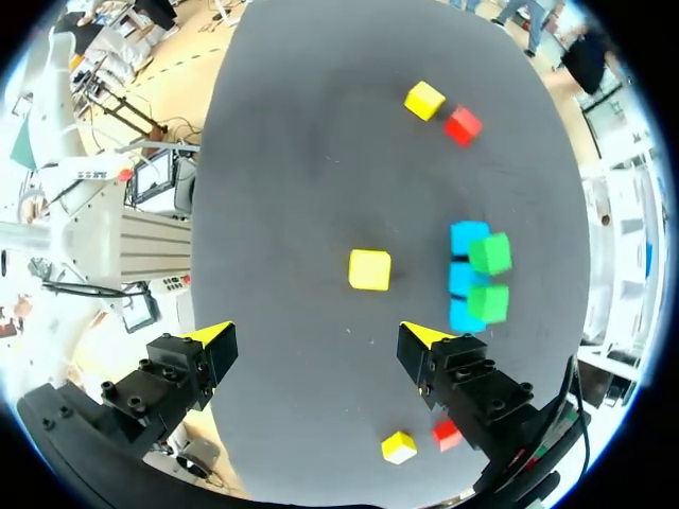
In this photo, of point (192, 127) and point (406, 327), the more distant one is point (192, 127).
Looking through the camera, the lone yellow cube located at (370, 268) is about 17.9 cm away.
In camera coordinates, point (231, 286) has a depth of 21.5 cm.
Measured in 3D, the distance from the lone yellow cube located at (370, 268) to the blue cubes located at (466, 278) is 9.6 cm.
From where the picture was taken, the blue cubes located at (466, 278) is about 17.9 cm away.
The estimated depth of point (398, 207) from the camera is 21.0 cm.
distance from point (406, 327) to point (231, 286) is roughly 18.0 cm
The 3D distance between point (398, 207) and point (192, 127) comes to 136.2 cm.
